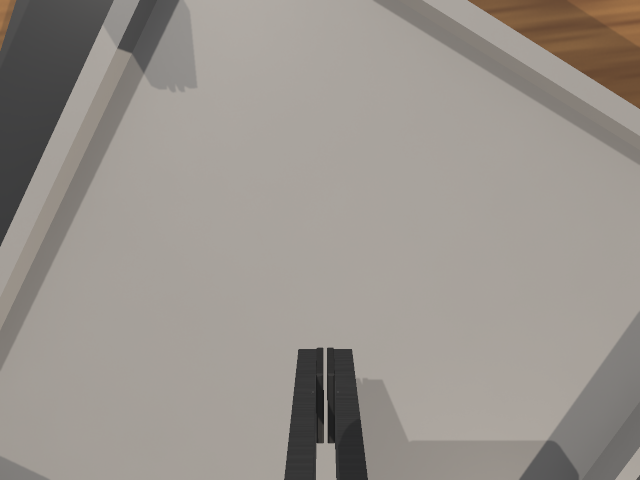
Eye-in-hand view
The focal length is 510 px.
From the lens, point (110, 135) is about 0.19 m away.
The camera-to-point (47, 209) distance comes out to 0.19 m.
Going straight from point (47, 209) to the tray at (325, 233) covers 0.10 m.
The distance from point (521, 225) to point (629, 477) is 0.11 m.
